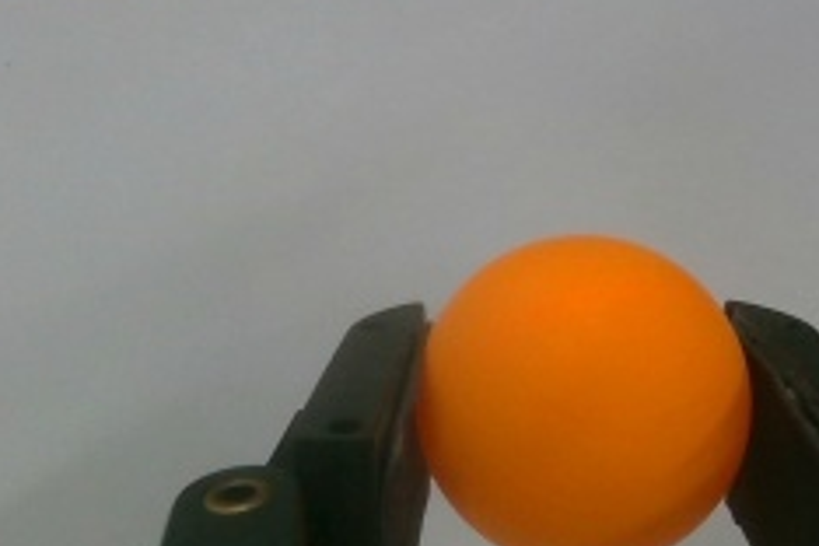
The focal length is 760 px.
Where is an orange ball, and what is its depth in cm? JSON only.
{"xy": [586, 397], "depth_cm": 6.8}
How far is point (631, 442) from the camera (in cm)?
7.0
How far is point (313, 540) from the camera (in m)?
0.073
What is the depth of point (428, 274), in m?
0.227
